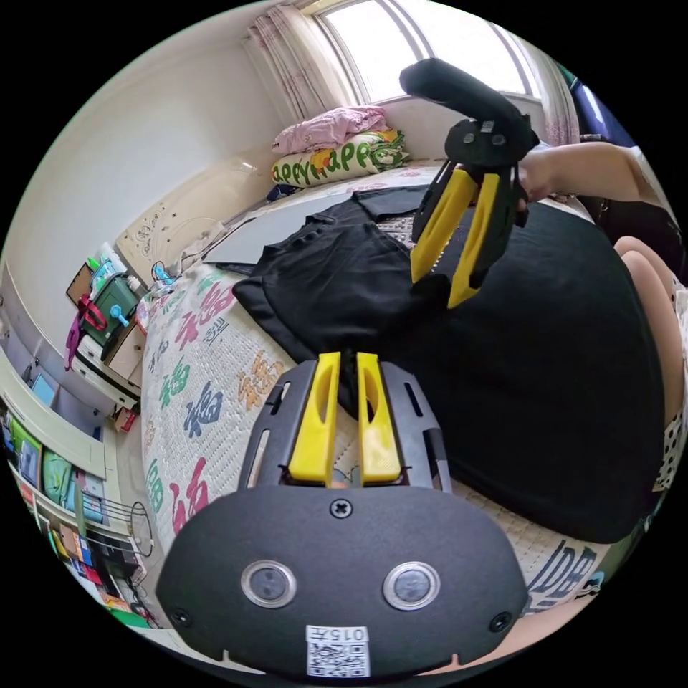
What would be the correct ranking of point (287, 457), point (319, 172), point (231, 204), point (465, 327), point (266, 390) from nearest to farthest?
point (287, 457) → point (465, 327) → point (266, 390) → point (319, 172) → point (231, 204)

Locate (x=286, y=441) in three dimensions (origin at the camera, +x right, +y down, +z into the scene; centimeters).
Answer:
(-2.2, 3.4, 7.0)

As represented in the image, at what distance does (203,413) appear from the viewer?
0.213 m

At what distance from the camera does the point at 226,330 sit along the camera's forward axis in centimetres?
30.4

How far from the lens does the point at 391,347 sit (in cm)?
17.3

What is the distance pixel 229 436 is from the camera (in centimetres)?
18.2

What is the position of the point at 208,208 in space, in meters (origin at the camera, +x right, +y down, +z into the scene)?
(-1.111, -1.153, 1.164)

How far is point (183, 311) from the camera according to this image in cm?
49.1

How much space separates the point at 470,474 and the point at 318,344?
0.564 feet

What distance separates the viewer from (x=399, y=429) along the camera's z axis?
7.4 centimetres

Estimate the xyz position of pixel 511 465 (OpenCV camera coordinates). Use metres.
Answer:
(0.103, 0.071, 0.087)

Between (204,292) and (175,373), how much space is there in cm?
30.3

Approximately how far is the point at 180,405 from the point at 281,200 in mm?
1531

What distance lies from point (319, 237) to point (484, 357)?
0.352 metres

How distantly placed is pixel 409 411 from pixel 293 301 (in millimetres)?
215

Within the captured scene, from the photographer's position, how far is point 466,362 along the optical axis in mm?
136

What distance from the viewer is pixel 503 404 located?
0.360 feet

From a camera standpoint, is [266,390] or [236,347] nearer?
[266,390]

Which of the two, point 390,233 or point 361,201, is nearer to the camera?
point 390,233

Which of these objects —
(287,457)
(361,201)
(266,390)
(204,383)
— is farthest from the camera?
(361,201)

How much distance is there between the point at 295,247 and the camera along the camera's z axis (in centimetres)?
35.8

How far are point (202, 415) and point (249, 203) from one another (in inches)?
75.29

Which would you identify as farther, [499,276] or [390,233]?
[390,233]
